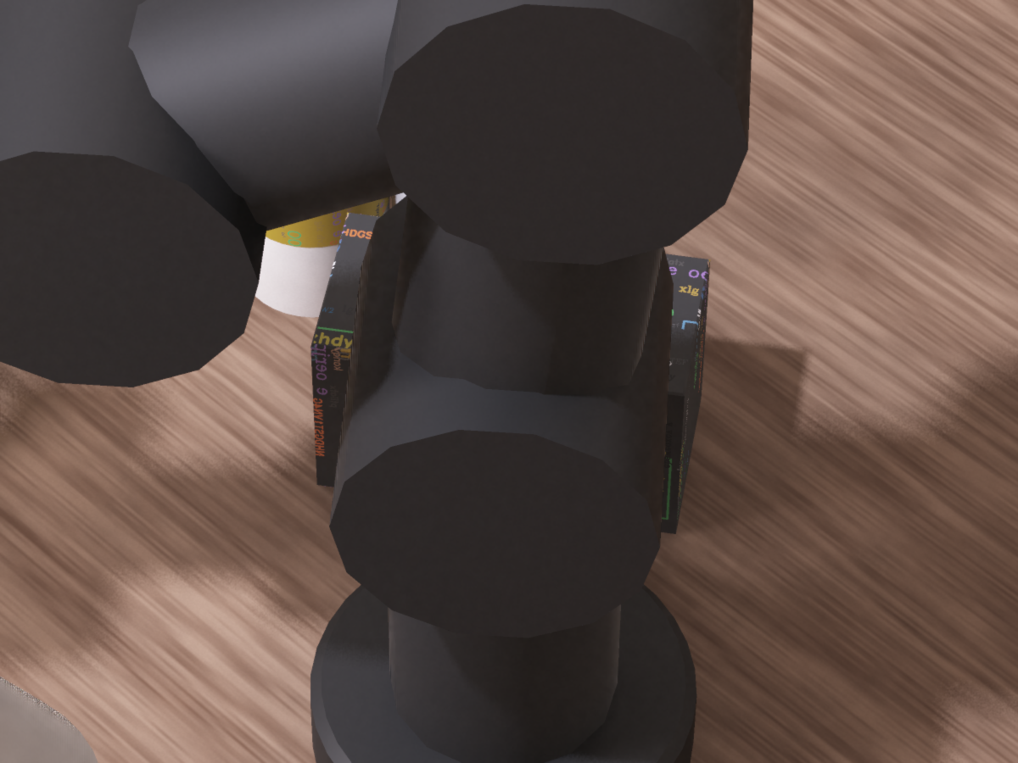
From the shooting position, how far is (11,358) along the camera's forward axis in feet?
4.00

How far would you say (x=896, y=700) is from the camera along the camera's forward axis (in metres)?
1.44

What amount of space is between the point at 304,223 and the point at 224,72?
14.21 inches

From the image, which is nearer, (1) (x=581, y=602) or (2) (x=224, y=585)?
(1) (x=581, y=602)

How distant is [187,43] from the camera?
1.17 meters

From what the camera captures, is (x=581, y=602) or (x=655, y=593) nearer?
(x=581, y=602)

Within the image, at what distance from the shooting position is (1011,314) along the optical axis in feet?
5.13

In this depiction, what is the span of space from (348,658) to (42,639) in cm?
12.4

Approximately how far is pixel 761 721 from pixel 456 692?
0.14m

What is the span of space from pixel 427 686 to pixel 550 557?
0.12 metres

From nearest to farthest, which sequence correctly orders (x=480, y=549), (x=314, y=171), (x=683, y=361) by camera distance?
(x=314, y=171) → (x=480, y=549) → (x=683, y=361)

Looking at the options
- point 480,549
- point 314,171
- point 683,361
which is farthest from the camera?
point 683,361

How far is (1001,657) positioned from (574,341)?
0.31 meters

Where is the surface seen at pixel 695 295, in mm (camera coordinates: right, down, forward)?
(69, -32, 1460)

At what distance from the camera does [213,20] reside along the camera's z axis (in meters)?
1.17

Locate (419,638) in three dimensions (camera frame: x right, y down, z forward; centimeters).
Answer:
(-3.0, 8.7, 133.8)

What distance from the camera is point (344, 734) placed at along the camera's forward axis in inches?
54.45

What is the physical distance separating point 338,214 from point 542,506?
309 mm

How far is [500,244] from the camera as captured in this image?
115.0cm

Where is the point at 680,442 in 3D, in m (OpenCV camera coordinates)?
(0.063, 0.022, 1.448)

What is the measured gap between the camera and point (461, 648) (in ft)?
4.35

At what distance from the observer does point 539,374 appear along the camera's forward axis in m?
1.22
